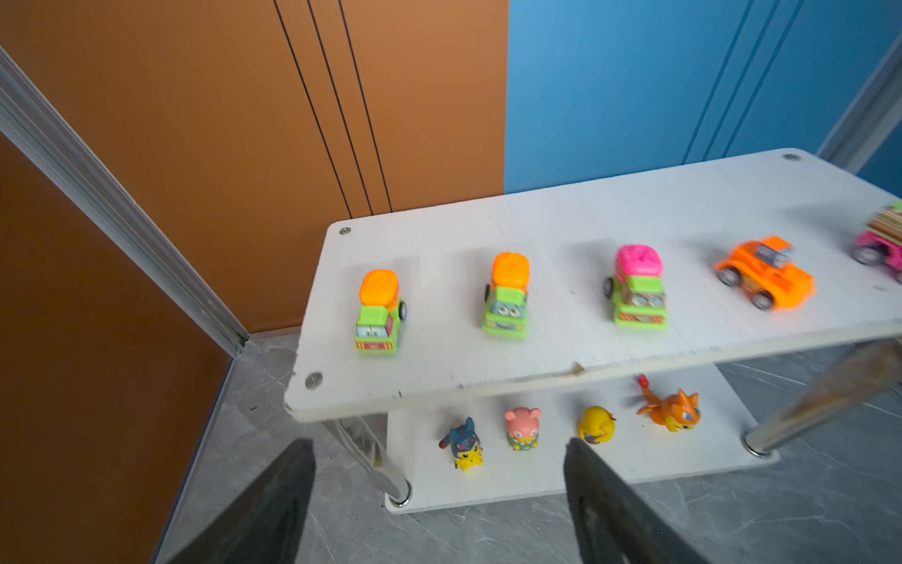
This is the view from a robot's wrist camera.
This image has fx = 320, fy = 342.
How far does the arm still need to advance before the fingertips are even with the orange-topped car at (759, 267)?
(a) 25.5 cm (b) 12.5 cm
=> b
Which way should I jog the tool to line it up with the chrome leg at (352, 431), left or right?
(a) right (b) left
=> b
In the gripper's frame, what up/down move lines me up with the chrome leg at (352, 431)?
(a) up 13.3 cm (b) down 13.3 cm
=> b
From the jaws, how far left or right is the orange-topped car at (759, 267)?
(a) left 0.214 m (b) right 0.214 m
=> b
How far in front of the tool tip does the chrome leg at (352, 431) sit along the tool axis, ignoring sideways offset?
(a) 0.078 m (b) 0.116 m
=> b
